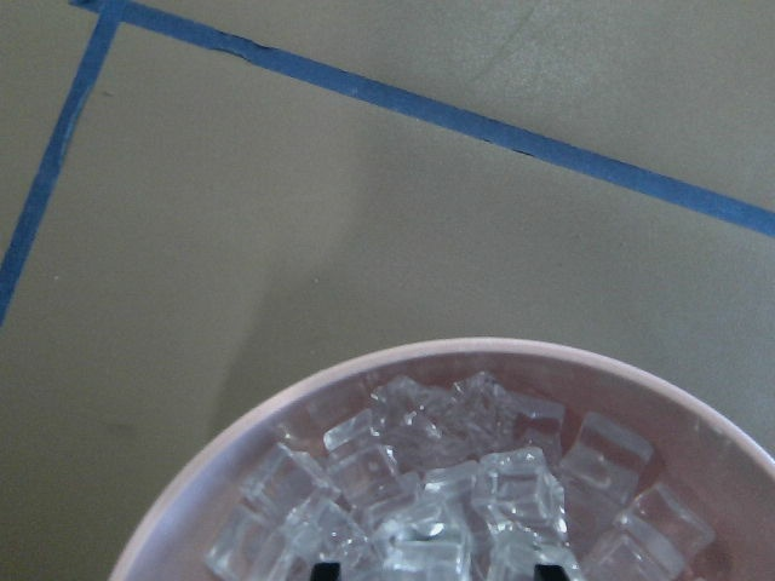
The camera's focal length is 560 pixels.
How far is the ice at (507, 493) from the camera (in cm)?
18.5
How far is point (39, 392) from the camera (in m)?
0.241
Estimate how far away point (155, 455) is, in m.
0.239
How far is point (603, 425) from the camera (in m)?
0.184
